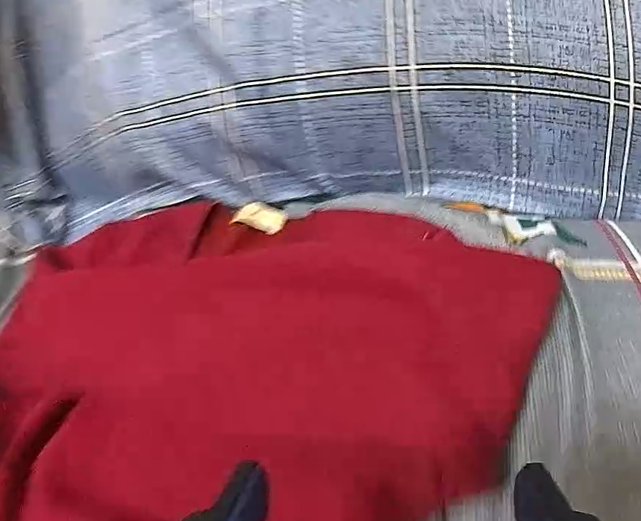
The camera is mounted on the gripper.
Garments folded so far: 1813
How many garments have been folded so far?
1813 garments
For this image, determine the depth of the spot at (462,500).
The camera is 15 cm from the spot at (462,500).
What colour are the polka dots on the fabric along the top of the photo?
No polka dots; it has crossing lines.
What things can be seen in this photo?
Red garment, blue fabric, grey fabric, dark gripper tips
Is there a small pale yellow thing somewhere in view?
Yes, there is.
